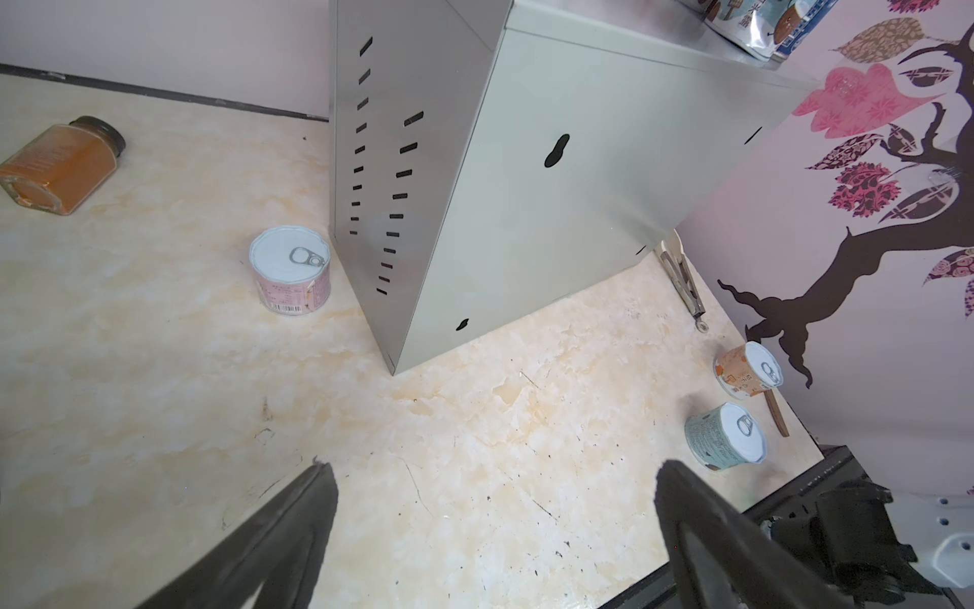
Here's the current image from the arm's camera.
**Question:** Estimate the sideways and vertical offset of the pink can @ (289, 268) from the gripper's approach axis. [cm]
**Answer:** Shift 21 cm left and 5 cm down.

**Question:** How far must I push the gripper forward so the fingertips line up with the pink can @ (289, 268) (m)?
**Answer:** About 0.27 m, forward only.

